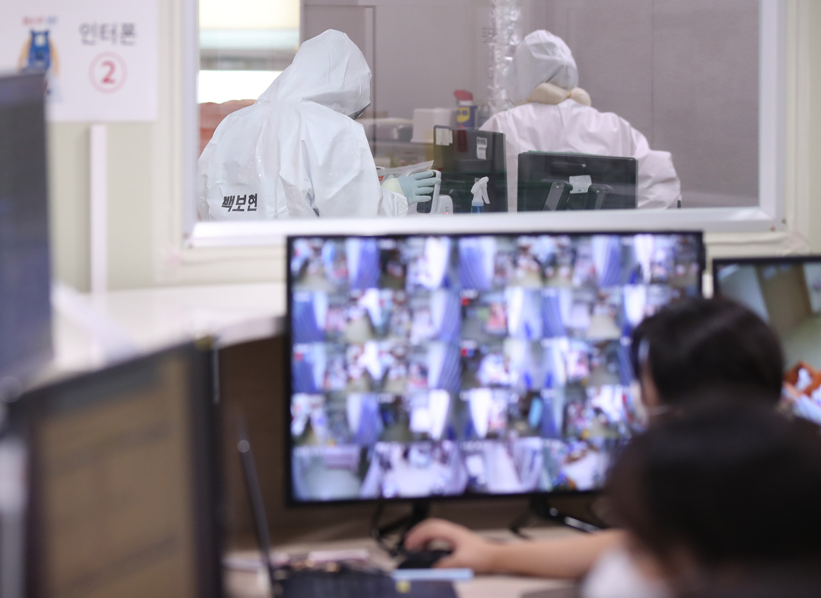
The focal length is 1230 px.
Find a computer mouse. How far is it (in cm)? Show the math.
Position in the image: (421, 559)
Endpoints: (396, 565), (452, 551)
Span in the image = sqrt((452 - 396)^2 + (565 - 551)^2) = 58 px
Real span ≈ 9.5 cm
Distance from the camera = focal length * real span / span in the image = 1230 * 9.5 / 58 = 201.5 cm
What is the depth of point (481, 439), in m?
2.11
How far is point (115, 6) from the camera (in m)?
2.34
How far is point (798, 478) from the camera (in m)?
1.32
